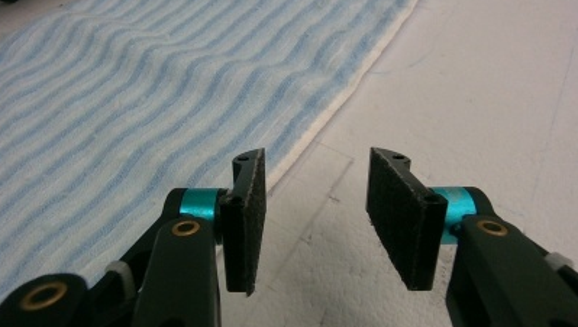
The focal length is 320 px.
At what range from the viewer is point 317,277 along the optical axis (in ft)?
0.407

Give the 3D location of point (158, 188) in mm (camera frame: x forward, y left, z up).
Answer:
(154, 64, -12)

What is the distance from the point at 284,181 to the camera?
0.150m

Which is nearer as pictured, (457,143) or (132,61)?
(457,143)

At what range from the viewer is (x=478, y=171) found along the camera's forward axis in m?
0.144

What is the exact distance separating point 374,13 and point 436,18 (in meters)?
0.041

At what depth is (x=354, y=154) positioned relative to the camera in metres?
0.156

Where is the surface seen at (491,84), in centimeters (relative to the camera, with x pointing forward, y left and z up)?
(17.3, -11.1, 4.3)

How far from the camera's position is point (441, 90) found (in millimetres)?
174

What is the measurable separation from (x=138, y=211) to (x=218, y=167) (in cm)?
4.3

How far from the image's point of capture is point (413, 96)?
6.82 inches

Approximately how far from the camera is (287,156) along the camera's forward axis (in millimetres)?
158

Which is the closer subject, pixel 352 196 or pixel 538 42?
pixel 352 196

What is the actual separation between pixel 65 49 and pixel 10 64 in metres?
0.040

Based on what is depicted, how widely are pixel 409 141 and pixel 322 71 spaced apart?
6.9 cm

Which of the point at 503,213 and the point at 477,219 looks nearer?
the point at 477,219

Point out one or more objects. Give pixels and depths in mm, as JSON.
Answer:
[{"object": "towel", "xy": [123, 99], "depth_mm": 194}]

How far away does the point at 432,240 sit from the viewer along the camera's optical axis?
70mm
